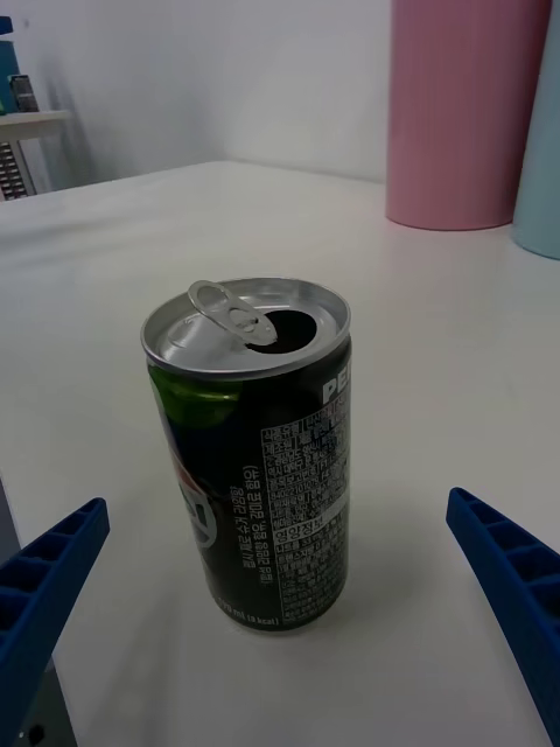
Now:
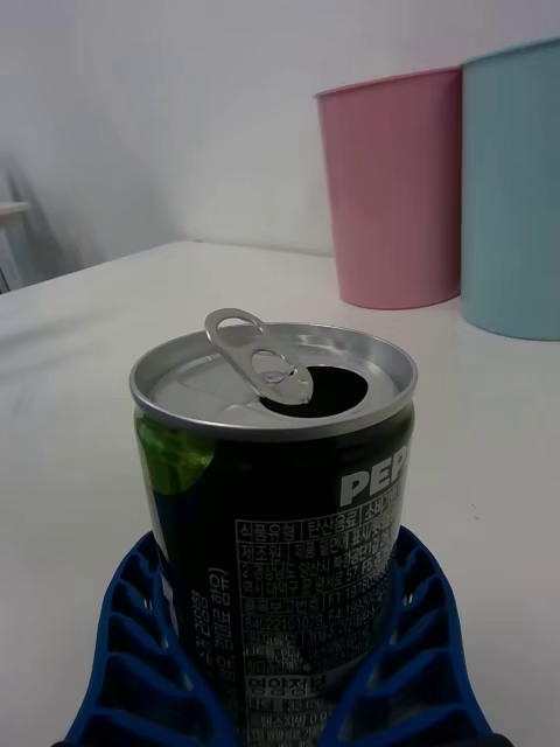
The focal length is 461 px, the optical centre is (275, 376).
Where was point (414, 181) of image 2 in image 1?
[485, 89]
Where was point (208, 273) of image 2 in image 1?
[250, 189]
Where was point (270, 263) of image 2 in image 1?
[314, 184]
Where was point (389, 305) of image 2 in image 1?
[437, 226]
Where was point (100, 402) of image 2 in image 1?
[142, 286]
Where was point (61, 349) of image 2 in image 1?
[102, 242]
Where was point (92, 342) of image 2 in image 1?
[133, 238]
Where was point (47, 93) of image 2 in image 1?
out of view
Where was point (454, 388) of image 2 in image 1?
[499, 299]
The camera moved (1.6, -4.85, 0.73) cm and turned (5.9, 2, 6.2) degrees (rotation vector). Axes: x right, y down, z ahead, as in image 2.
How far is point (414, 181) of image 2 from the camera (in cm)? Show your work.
In image 1: (485, 89)
Lens distortion: too large to triangulate
Depth: about 43.7 cm
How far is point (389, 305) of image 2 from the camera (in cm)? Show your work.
In image 1: (437, 226)
Lens distortion: small
Without the rotation = (437, 226) rotated by (-5.9, -2, -6.2) degrees = (401, 263)
Disparity in y = 263 - 305 = -42 px
Pixels from centre = 263 - 376 = -113 px
Depth = (focal length * move down - pixels from centre * move ahead) / disparity = (461 * (-4.85) - (-113) * 0.73) / (-42) = (-2235.85 - (-82.49)) / (-42) = -2153.36 / (-42) = 51.3 cm
